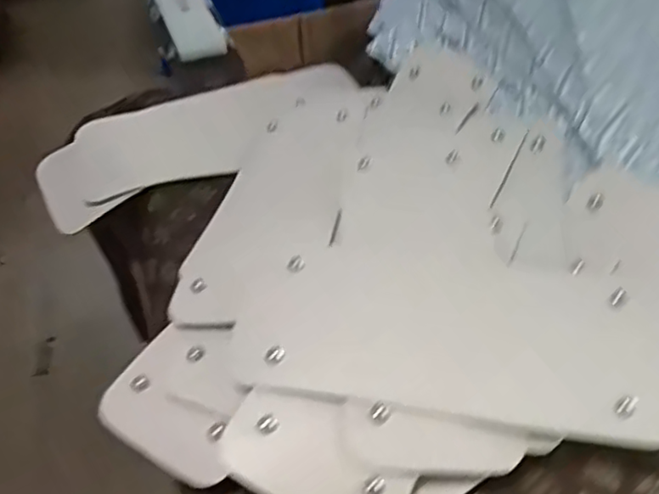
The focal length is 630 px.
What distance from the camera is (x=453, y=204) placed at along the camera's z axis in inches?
20.63

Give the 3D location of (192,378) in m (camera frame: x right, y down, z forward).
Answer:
(-0.097, 0.093, 0.449)

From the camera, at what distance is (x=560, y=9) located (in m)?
0.612

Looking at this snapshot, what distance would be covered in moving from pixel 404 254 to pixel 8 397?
1.404 meters

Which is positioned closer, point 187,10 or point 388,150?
point 388,150

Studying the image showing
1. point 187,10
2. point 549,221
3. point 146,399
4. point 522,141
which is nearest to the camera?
point 146,399

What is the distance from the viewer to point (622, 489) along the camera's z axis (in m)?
0.422

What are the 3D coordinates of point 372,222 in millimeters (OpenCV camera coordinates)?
(35, -19, 509)

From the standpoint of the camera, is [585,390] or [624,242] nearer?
[585,390]

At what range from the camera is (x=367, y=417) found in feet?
1.346

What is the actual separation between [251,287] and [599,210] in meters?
0.277

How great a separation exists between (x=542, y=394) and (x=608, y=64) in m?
0.308

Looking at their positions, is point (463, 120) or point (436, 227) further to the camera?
point (463, 120)

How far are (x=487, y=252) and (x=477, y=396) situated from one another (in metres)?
0.123

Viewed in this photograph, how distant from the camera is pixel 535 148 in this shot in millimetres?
549

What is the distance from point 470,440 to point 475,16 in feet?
1.455

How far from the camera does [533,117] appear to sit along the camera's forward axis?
0.579 meters

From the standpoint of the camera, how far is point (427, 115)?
60.3cm

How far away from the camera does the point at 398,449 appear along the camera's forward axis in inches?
15.86

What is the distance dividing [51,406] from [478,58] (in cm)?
138.4

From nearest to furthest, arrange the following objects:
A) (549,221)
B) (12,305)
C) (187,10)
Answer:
1. (549,221)
2. (187,10)
3. (12,305)

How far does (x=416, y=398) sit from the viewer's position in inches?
16.45

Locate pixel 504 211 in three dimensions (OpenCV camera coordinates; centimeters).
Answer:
(14.4, -2.9, 51.7)
